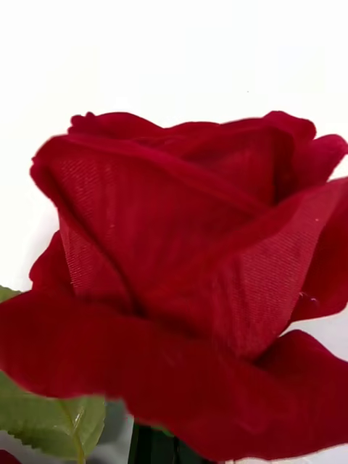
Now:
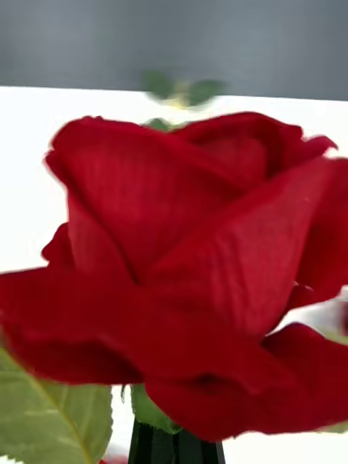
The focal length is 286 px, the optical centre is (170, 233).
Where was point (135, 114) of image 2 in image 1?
out of view
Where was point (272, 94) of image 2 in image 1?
out of view
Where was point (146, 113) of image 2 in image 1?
out of view
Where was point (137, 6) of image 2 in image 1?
out of view
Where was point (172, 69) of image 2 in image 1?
out of view
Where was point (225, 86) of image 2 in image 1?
out of view
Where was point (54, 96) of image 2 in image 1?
out of view
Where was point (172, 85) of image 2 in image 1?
out of view
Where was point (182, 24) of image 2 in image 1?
out of view
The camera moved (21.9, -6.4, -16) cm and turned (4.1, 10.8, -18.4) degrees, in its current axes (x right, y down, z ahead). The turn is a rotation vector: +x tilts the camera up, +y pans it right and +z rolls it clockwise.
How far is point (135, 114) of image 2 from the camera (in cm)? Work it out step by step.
Same point in image 1: out of view, so can't triangulate
Depth ≈ 29.7 cm
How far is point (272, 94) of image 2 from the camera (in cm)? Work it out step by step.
Same point in image 1: out of view, so can't triangulate
Depth ≈ 31.4 cm
